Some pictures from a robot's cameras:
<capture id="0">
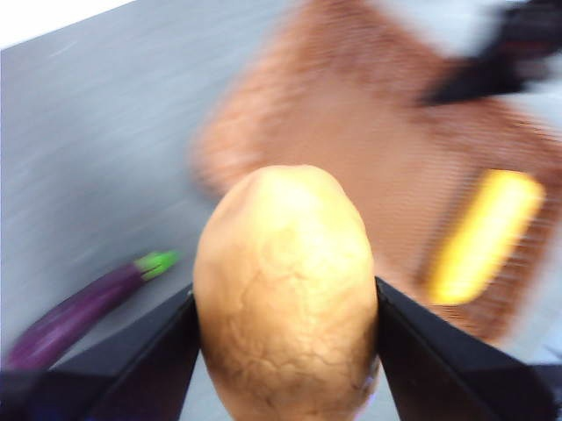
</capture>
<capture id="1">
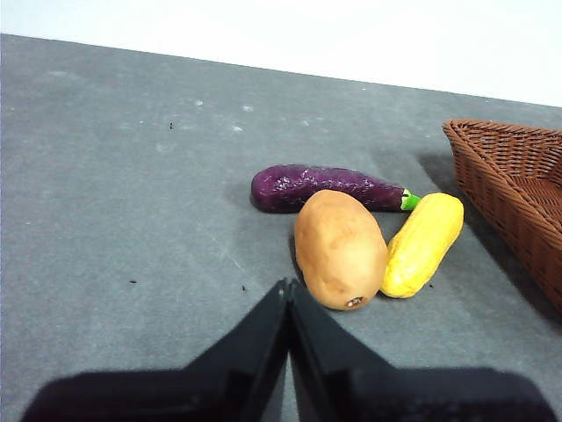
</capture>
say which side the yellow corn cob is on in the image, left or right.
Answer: Right.
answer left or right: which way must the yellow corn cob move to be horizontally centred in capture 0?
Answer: Left.
